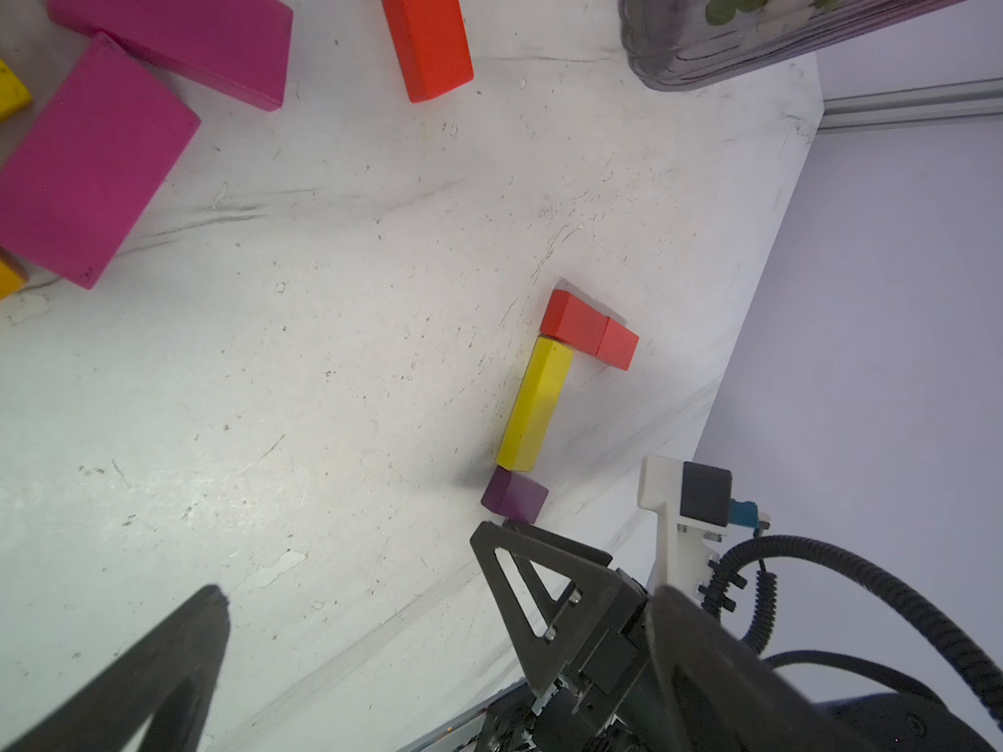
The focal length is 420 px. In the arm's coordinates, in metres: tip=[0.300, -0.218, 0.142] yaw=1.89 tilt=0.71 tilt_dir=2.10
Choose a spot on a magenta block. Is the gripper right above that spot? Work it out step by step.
Magenta block: pixel (85, 164)
Spot straight below the gripper: (262, 421)
Gap right in the image ~ -0.040 m
Gap up in the image ~ 0.091 m
Image right, in the arm's axes = (cos(yaw), sin(yaw)) = (cos(1.89), sin(1.89)) = (-0.314, 0.949)
Image up, in the arm's axes = (-sin(yaw), cos(yaw)) = (-0.949, -0.314)
Move = gap right * image right + gap up * image up = -0.040 * (-0.314, 0.949) + 0.091 * (-0.949, -0.314) = (-0.074, -0.067) m
Target = tip + move = (0.300, -0.218) + (-0.074, -0.067) = (0.226, -0.285) m
Distance to move = sqrt((-0.074)**2 + (-0.067)**2) = 0.100 m
Lined up (within 0.02 m)? 0.100 >= 0.02, so no
